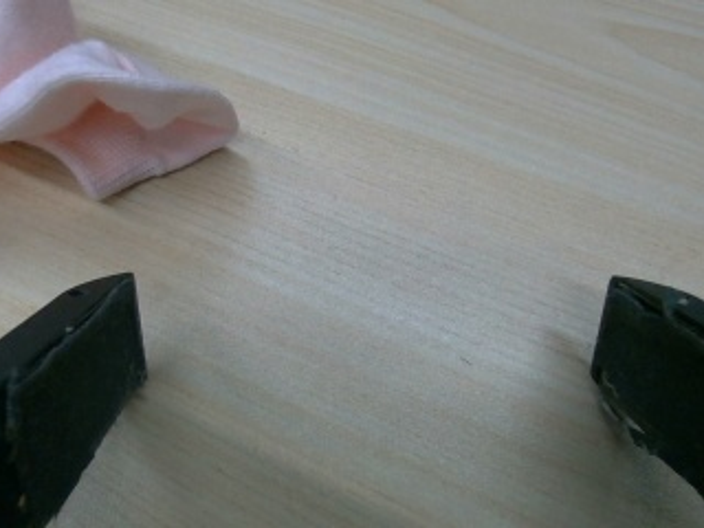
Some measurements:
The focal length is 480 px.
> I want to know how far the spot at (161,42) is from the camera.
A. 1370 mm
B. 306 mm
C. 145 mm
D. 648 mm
C.
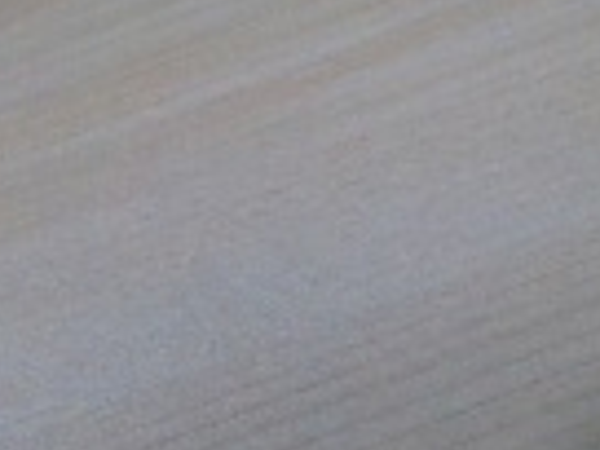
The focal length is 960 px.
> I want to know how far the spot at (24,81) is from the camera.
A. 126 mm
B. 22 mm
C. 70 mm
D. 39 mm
A.
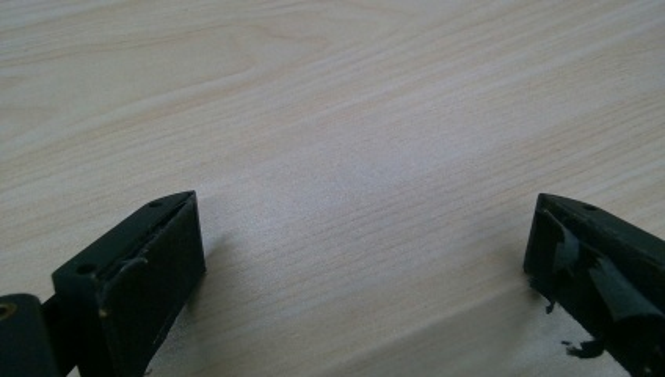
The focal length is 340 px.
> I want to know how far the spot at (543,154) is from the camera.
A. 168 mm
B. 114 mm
B.
